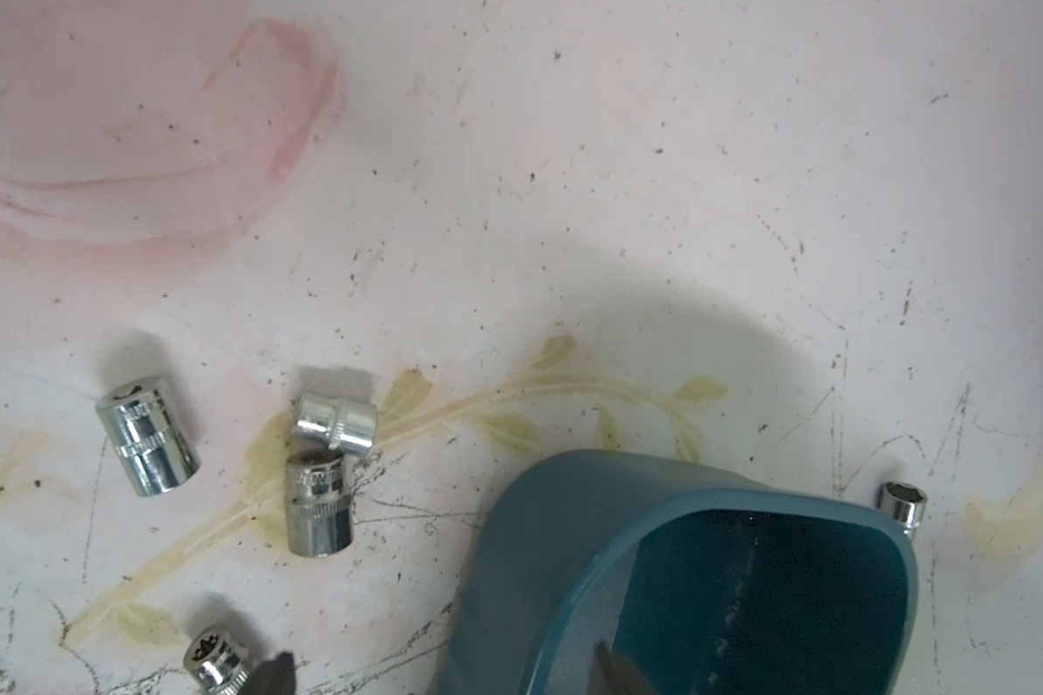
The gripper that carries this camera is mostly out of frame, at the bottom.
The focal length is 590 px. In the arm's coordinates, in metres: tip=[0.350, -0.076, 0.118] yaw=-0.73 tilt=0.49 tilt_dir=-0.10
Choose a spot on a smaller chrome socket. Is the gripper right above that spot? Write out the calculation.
Smaller chrome socket: at (341, 423)
Where the gripper would land: (328, 491)
Error right in the image ≈ 0.005 m
Error up in the image ≈ 0.019 m
Image right, in the arm's axes = (cos(yaw), sin(yaw)) = (cos(-0.73), sin(-0.73)) = (0.745, -0.667)
Image up, in the arm's axes = (-sin(yaw), cos(yaw)) = (0.667, 0.745)
Move = error right * image right + error up * image up = 0.005 * (0.745, -0.667) + 0.019 * (0.667, 0.745) = (0.016, 0.011) m
Goal = tip + move = (0.350, -0.076) + (0.016, 0.011) = (0.366, -0.065) m
Length of the move = sqrt(0.016^2 + 0.011^2) = 0.019 m
Lined up (within 0.02 m)? 0.019 < 0.02, so yes
